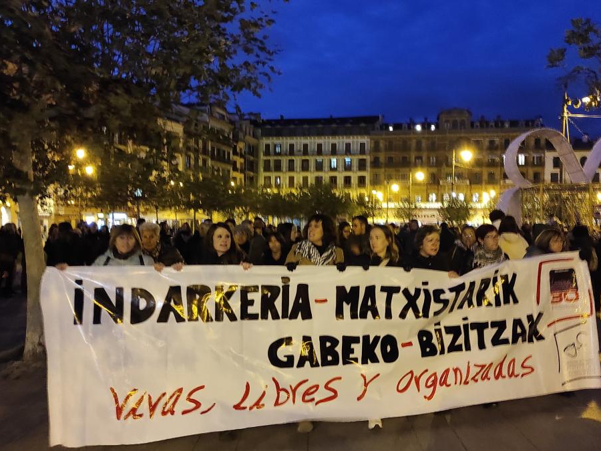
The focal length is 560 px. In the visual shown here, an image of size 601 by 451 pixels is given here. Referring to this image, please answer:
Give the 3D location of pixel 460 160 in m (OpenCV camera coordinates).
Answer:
(22.20, -9.08, 77.46)

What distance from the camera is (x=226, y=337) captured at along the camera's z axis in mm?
4401

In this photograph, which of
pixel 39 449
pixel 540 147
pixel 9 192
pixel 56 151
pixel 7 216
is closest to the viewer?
pixel 39 449

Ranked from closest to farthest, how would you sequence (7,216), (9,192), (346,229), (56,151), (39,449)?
(39,449) < (9,192) < (56,151) < (346,229) < (7,216)

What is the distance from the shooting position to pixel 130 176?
814 centimetres

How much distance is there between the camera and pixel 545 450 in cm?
424

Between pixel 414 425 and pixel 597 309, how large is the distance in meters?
6.94

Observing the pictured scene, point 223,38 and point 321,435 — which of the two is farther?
point 223,38

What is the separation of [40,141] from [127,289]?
4550 millimetres

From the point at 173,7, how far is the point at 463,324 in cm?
457

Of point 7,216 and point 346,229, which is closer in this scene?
point 346,229

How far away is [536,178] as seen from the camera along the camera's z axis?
254 ft

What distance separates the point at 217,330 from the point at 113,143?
3.18m

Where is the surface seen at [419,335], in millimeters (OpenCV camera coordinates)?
(1003, 927, 4722)

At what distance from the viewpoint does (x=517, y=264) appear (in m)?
5.15

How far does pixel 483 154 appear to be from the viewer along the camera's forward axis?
78.4 meters

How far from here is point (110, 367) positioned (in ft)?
13.8

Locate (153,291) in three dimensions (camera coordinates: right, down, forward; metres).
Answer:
(-1.16, 0.52, 4.41)

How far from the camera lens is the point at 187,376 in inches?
168

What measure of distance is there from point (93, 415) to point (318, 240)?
2.88 meters

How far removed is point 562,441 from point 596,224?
12832 millimetres

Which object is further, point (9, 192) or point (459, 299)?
point (9, 192)

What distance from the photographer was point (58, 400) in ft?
13.4
